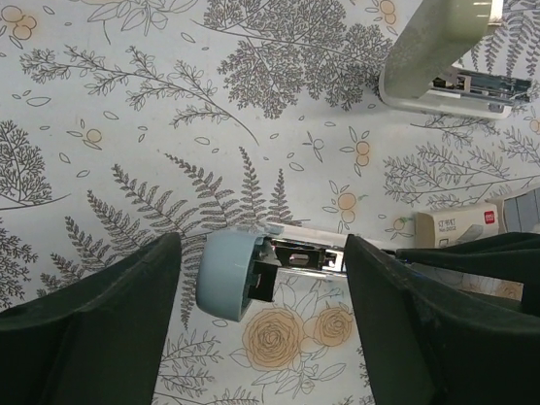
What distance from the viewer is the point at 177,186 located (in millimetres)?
218

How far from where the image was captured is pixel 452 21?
0.140 meters

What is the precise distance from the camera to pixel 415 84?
0.203 metres

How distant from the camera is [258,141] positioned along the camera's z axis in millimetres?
230

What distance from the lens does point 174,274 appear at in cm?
14.1

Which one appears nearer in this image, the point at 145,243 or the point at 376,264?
the point at 376,264

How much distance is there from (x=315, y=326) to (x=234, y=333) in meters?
0.053

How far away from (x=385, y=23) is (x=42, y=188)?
0.232 m

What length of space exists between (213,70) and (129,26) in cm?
5.1

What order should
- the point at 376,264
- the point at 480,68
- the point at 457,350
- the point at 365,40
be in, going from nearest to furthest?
the point at 457,350, the point at 376,264, the point at 365,40, the point at 480,68

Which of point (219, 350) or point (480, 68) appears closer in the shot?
point (219, 350)

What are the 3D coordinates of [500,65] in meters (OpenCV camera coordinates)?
(0.171, -0.101, 0.279)

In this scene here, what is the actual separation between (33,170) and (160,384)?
0.138m

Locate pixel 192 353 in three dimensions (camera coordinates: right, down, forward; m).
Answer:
(-0.046, 0.089, 0.224)

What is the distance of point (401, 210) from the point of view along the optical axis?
260 mm

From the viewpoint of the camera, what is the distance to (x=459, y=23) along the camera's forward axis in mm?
139

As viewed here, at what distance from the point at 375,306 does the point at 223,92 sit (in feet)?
0.522

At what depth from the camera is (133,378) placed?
0.097m

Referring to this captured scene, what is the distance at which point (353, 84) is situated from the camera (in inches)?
9.68

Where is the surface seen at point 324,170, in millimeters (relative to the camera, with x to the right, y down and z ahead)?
(35, -20, 243)

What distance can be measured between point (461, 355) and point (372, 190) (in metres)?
0.198

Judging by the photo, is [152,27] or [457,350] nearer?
[457,350]

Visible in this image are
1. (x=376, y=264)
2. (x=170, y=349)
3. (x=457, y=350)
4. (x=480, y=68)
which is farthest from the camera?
(x=480, y=68)
